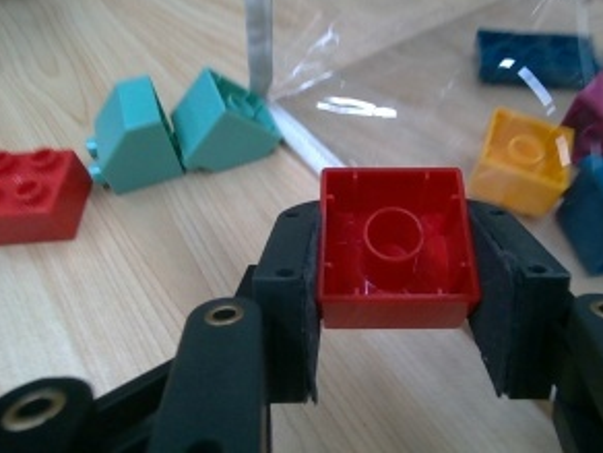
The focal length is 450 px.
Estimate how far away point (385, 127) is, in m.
0.214
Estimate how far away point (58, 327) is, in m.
0.151
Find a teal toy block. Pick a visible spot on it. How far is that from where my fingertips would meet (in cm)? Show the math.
Where the fingertips would meet: at (390, 231), depth ≈ 11.2 cm
Teal toy block: at (131, 145), depth ≈ 17.2 cm
Ahead = object depth - fingertip depth = 17.2 - 11.2 = 6.0 cm
Right of the fingertips ≈ -9.5 cm
Down from the fingertips ≈ -2.9 cm
Distance = sqrt(ahead^2 + right^2 + down^2) = sqrt(6.0^2 + (-9.5)^2 + (-2.9)^2) = 11.6 cm
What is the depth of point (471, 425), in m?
0.134
